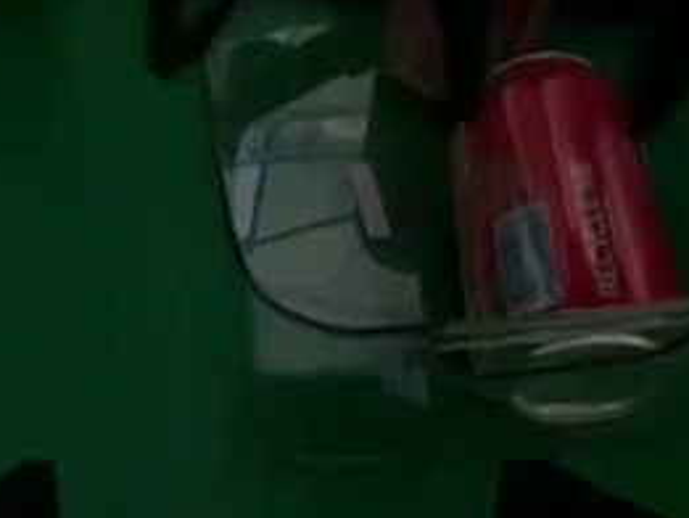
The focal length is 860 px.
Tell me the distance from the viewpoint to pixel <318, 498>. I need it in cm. Roughly 29.6 cm from the viewpoint.
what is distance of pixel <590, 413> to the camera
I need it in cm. Pixel <590, 413> sits about 32.8 cm away.
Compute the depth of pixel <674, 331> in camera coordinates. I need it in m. It's about 0.278 m away.
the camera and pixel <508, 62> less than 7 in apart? no
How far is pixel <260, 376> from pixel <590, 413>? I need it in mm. Estimated: 119 mm.
